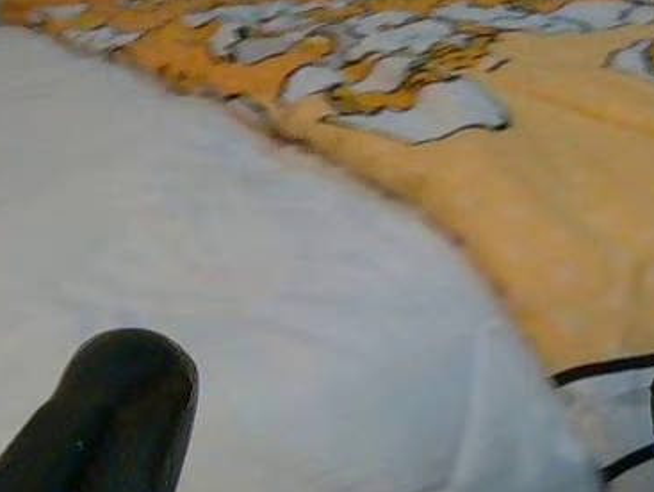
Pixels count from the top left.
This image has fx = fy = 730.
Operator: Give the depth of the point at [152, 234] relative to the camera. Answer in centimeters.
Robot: ~43.2cm
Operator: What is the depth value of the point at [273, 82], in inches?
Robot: ~25.3in
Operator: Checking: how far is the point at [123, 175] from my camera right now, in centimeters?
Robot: ~52.8cm
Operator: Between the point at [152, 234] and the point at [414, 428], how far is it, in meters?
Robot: ~0.215m
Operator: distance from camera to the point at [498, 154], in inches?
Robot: ~16.9in
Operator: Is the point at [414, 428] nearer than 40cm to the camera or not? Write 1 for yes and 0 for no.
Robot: 1
